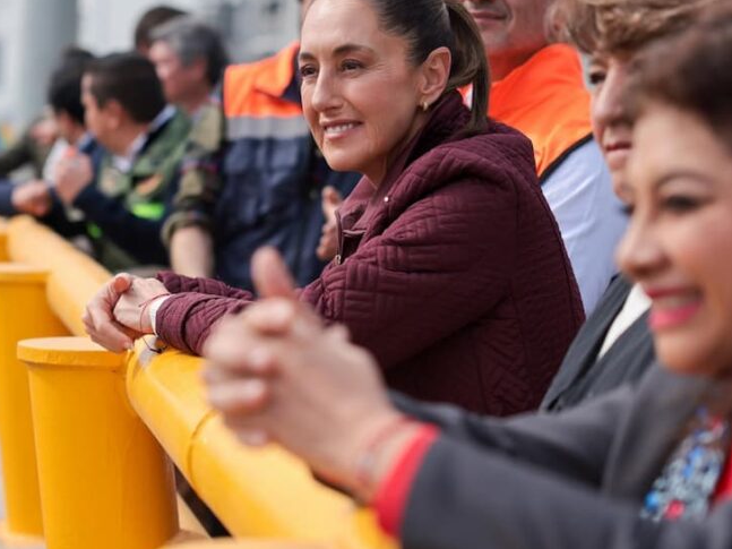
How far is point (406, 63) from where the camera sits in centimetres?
333

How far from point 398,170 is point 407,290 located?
1.56 ft

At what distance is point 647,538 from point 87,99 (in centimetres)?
524

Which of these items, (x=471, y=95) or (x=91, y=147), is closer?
(x=471, y=95)

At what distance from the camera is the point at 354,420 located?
1.59 meters

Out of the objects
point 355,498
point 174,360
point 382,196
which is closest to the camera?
point 355,498

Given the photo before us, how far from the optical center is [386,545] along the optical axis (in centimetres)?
153

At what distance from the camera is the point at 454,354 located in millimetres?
2894

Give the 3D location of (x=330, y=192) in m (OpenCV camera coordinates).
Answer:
(-0.10, -0.24, 5.04)

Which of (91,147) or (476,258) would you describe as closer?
(476,258)

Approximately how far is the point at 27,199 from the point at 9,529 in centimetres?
205

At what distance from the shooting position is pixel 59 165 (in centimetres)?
574

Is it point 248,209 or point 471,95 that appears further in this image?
point 248,209

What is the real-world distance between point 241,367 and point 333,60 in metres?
1.82

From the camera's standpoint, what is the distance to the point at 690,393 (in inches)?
69.9

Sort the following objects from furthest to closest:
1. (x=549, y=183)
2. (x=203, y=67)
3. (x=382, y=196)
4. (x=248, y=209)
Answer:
(x=203, y=67) > (x=248, y=209) > (x=549, y=183) > (x=382, y=196)

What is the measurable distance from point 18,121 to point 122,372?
8309mm

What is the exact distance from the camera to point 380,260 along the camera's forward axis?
2.84m

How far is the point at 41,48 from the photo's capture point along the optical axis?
10.3 m

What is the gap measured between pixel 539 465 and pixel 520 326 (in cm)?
92

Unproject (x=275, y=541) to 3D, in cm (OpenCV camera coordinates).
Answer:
(-8, 24, 155)

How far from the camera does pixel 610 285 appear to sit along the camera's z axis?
8.20 feet

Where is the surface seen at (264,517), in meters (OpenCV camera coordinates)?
(-0.10, 0.25, 1.75)
